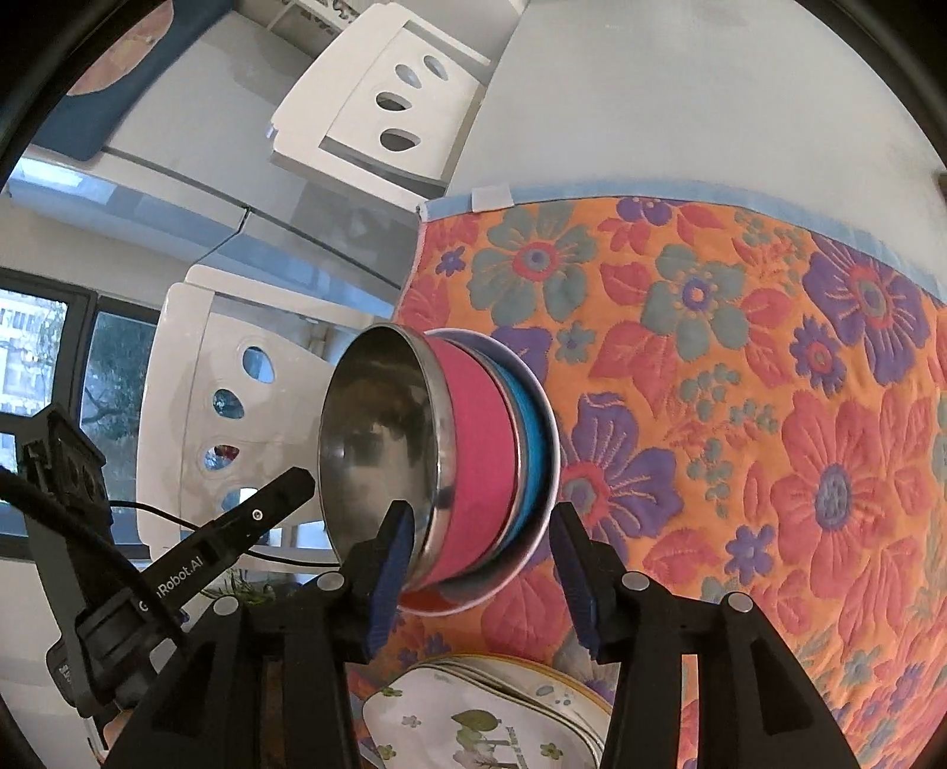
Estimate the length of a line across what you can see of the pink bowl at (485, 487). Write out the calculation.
Physical size ~ 8.7 cm
Edges: (466, 569), (473, 358)
Apparent size = sqrt((473 - 466)**2 + (569 - 358)**2) = 211 px
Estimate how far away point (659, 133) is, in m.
0.20
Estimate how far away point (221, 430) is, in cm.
35.8
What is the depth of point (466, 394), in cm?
13.1
